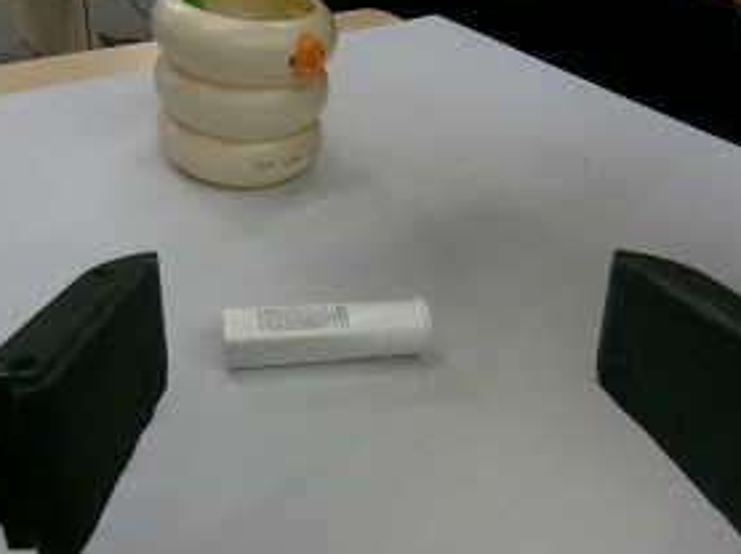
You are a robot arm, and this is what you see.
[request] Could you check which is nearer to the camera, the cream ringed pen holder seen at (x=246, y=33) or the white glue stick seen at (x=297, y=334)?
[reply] the white glue stick
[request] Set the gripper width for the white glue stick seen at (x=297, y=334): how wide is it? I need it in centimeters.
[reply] 2.4 centimeters
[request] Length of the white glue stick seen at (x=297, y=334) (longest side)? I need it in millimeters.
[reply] 87 millimeters
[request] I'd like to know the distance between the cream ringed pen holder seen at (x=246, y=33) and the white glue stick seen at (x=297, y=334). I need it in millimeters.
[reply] 153 millimeters
